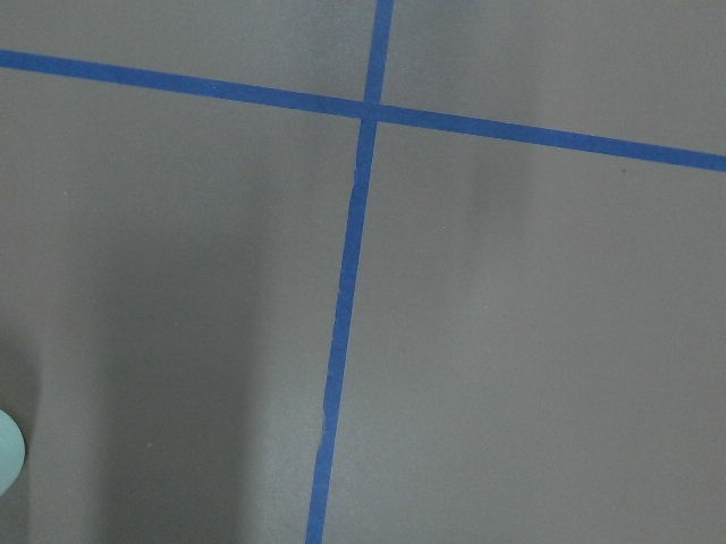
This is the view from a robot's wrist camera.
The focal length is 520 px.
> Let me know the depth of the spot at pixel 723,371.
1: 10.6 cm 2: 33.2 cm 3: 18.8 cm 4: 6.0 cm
2
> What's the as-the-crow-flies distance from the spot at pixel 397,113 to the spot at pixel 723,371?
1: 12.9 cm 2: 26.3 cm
2
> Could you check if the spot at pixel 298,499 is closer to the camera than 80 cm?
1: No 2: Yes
2
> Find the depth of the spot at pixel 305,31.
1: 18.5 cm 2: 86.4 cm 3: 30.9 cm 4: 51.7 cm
3
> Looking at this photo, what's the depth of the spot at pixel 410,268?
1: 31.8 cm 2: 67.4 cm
1
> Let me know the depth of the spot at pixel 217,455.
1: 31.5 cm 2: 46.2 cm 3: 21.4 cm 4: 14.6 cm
1
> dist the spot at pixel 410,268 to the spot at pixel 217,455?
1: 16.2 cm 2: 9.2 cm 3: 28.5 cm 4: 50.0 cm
1
